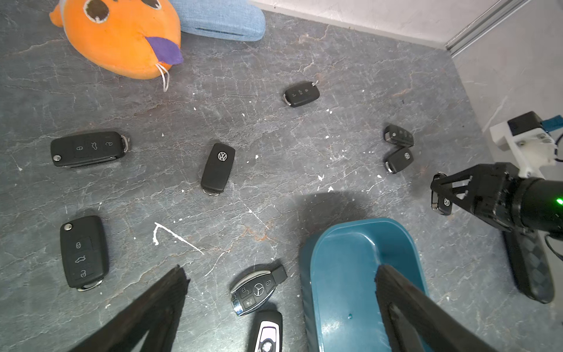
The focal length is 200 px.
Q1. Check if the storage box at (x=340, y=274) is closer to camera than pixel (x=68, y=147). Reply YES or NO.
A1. NO.

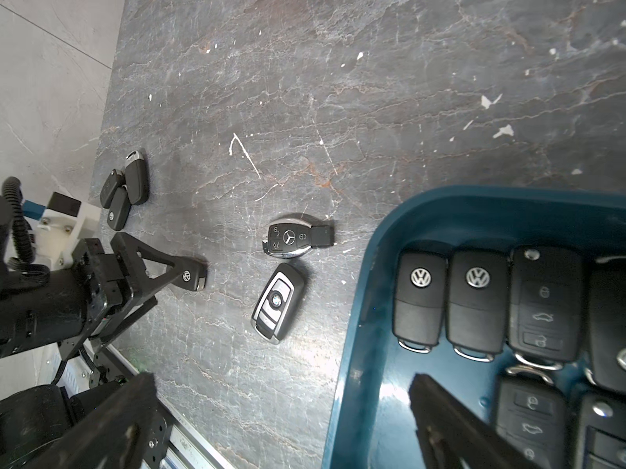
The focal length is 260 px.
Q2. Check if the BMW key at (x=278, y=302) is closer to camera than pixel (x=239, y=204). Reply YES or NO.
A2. YES.

